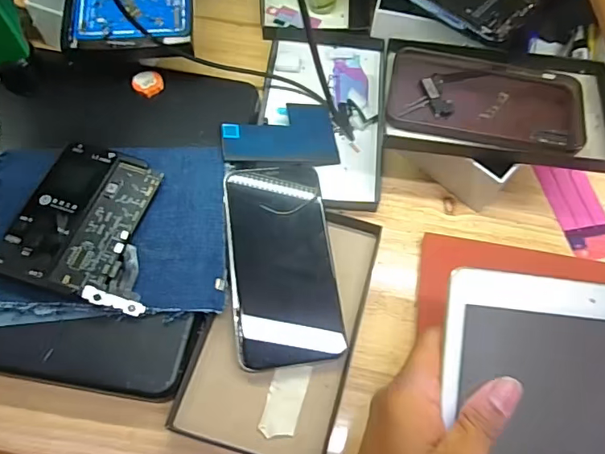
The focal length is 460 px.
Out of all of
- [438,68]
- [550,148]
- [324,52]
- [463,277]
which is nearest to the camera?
[463,277]

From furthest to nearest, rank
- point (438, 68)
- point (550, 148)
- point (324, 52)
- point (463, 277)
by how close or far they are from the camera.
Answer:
point (324, 52), point (438, 68), point (550, 148), point (463, 277)

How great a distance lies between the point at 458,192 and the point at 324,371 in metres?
0.18

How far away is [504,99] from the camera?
35.3cm

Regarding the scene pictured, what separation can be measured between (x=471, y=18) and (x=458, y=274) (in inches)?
9.20

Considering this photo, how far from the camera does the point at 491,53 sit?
37.4 cm

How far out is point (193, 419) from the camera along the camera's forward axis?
0.29 metres

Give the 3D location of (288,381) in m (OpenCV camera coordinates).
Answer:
(-0.009, 0.102, 0.307)

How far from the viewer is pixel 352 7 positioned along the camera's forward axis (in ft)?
1.50

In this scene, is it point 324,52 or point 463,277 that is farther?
point 324,52

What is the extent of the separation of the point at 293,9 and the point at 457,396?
1.253 feet

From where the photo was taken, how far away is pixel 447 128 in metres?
0.34

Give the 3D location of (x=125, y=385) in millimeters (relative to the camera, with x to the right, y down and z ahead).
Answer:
(-107, 96, 285)

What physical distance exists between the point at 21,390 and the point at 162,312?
0.10m

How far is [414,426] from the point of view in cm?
23.0

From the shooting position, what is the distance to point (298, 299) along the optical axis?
0.32 m

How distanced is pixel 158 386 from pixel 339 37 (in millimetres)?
345

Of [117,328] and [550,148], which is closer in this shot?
[117,328]

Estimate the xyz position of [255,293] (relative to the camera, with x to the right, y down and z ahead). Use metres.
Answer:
(-0.031, 0.045, 0.313)

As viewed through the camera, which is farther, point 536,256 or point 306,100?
point 306,100

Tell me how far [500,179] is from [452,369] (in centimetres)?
15.0

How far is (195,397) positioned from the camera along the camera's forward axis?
0.986 feet

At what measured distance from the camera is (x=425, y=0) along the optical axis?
381mm
